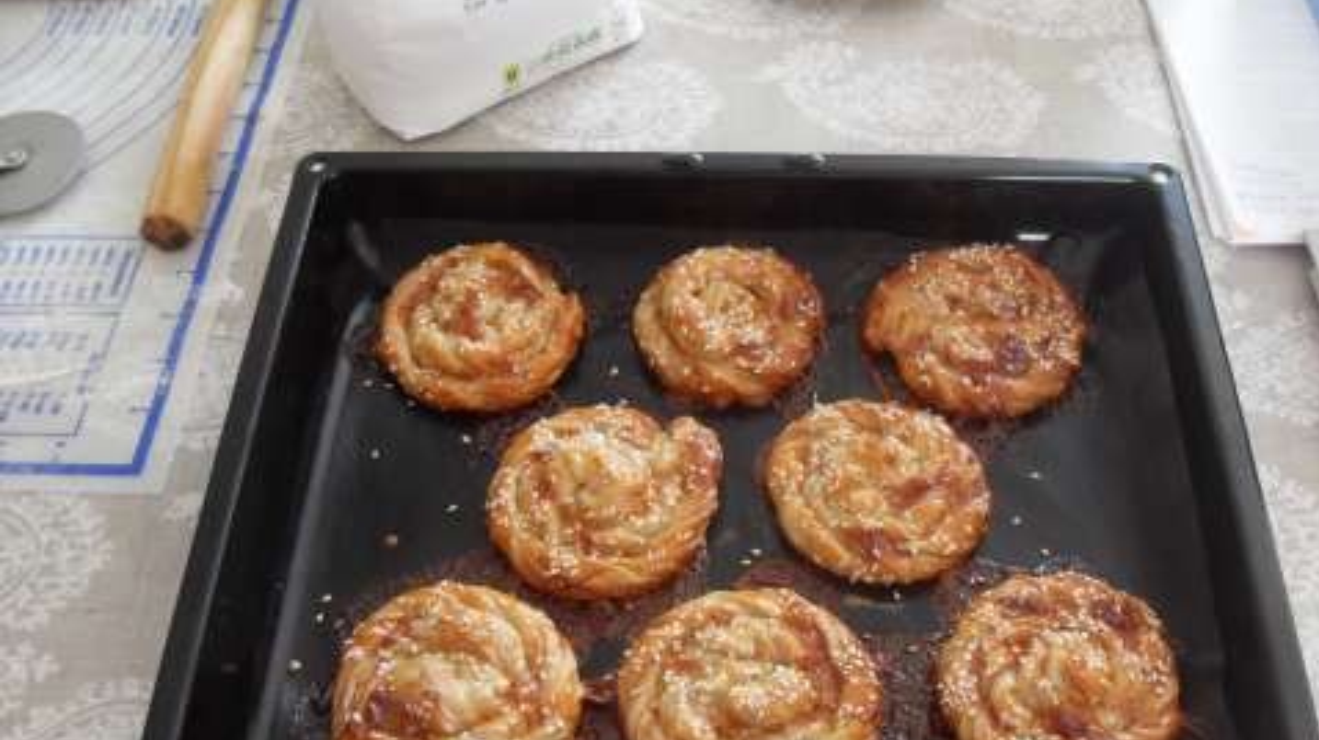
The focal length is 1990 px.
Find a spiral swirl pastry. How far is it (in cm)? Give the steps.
Position in the image: (749, 697)
Endpoints: (619, 691), (878, 699)
Span in the image = √((878 - 619)² + (699 - 691)²) = 259 px
True span ≈ 10.8 cm
Depth = focal length · true span / span in the image = 1990 · 10.8 / 259 = 83.0 cm
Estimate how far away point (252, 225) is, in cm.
101.8
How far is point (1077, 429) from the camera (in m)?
0.93
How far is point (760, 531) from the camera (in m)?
0.90
